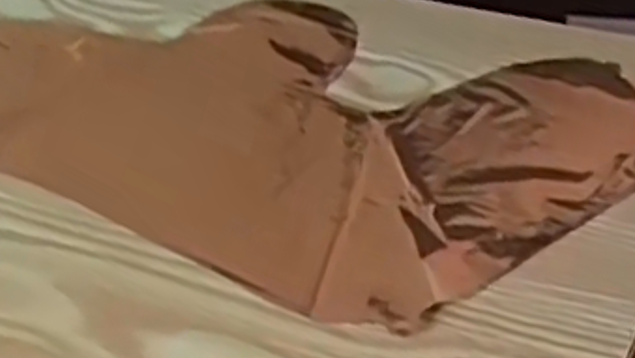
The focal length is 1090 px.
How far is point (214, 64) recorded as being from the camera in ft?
1.949

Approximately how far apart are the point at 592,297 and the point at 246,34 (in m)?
0.274

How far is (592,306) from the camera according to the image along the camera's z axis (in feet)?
1.360

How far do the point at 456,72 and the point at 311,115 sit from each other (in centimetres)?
7.9

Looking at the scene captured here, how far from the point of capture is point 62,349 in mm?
436

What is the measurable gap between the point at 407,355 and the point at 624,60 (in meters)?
0.235

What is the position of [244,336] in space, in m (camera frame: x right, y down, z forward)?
(-0.028, 0.060, 0.426)

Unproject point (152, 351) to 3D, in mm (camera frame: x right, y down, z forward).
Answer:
(-62, 65, 425)

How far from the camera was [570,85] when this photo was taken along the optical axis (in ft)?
1.771

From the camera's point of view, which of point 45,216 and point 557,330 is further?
point 45,216

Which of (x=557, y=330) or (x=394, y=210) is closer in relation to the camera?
(x=557, y=330)

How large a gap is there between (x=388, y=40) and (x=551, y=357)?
0.246m

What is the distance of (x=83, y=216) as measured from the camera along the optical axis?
499mm

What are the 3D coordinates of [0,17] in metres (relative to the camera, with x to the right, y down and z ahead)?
(-0.183, -0.094, 0.663)

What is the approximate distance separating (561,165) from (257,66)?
0.587 ft

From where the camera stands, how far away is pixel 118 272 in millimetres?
466

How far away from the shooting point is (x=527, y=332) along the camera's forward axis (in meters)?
0.407

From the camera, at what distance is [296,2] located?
0.644 metres

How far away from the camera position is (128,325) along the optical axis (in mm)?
440

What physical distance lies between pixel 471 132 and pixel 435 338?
0.426 ft
